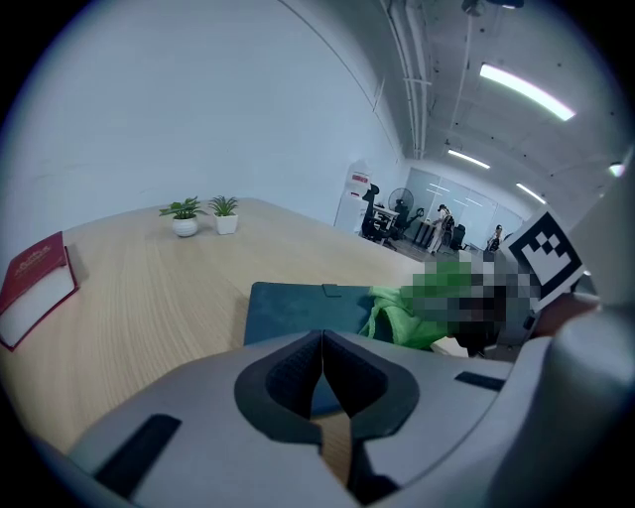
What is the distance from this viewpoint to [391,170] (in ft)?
10.139

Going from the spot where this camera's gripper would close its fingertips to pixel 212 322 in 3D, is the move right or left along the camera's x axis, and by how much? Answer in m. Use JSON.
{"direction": "left", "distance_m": 0.126}

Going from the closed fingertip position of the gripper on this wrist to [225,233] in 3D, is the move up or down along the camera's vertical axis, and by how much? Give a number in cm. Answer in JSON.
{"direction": "up", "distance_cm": 10.4}

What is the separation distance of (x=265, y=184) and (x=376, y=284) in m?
0.949

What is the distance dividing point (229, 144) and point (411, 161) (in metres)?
5.196

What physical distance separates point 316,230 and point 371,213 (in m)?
2.210

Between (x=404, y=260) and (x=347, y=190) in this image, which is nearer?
(x=404, y=260)

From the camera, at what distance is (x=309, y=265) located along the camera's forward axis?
291mm

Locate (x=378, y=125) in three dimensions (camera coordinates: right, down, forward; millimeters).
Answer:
(899, -1981, 1789)

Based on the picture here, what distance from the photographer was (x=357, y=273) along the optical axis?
30.5 centimetres

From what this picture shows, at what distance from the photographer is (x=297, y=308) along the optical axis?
16.5cm

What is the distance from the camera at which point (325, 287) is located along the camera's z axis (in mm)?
207

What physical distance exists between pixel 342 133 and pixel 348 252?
60.50 inches

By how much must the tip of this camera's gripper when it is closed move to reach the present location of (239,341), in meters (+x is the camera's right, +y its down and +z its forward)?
(-0.089, 0.035, 0.019)

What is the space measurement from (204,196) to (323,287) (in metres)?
0.816

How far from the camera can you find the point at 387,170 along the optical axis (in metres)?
2.862

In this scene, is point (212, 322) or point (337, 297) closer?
point (212, 322)

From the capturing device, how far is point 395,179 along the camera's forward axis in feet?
11.862

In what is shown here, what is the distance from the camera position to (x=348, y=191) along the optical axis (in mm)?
1778

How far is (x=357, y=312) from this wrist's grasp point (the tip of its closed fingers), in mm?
84

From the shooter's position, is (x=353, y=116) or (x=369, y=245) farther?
(x=353, y=116)

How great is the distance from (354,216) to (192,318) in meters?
1.865

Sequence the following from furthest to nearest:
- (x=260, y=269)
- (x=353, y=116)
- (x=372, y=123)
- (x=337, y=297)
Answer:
(x=372, y=123)
(x=353, y=116)
(x=260, y=269)
(x=337, y=297)

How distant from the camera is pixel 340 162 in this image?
1487mm

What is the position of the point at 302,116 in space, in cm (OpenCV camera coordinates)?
(-12.8, -100.3, 85.6)

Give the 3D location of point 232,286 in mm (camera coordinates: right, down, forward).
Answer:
(-124, 45, 194)

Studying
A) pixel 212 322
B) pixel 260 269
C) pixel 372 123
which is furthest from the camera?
pixel 372 123
